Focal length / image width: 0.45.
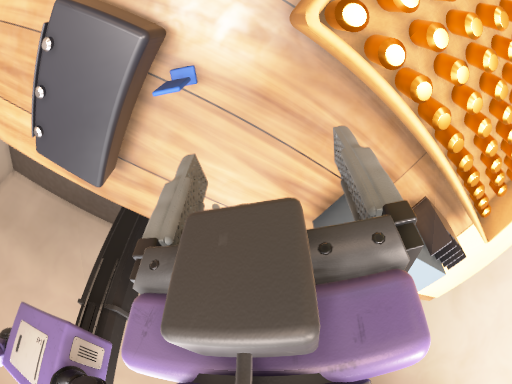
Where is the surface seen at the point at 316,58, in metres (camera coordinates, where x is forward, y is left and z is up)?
(0.208, -0.064, 0.142)

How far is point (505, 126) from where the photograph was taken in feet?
0.625

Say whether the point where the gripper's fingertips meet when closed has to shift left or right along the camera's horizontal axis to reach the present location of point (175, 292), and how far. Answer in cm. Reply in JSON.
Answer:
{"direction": "left", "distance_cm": 2.4}

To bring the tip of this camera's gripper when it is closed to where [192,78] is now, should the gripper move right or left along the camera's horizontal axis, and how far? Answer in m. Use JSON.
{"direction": "left", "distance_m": 0.076}

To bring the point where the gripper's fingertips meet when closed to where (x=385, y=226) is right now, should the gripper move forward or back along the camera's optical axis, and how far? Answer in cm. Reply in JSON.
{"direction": "back", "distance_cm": 9.0}

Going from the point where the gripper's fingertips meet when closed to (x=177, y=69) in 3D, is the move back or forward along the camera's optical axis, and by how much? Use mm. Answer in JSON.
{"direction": "forward", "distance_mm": 56}

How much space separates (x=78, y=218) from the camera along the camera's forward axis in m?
1.419

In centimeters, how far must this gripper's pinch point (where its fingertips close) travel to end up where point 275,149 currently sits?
13.6

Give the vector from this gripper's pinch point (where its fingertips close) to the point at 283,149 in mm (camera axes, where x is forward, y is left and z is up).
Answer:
(131, -28, 29)

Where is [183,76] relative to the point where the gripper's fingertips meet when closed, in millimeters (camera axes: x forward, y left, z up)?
(62, 86, 100)

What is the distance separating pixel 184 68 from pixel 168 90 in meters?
0.055

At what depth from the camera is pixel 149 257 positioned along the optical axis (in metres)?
0.080

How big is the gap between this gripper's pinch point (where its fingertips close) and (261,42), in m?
0.134

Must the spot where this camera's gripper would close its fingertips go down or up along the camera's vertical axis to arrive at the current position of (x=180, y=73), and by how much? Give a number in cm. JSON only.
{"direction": "up", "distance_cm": 10.3}

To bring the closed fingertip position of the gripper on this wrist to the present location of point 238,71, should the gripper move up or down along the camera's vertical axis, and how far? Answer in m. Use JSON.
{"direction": "up", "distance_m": 0.104}

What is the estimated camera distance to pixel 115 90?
176 millimetres

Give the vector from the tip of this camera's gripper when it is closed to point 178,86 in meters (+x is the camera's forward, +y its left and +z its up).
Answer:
(0.021, 0.074, 0.067)

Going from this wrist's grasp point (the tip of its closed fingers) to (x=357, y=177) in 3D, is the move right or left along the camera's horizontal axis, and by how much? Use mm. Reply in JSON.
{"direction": "right", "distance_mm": 41}

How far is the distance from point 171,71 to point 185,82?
45 millimetres

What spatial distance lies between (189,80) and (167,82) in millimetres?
23
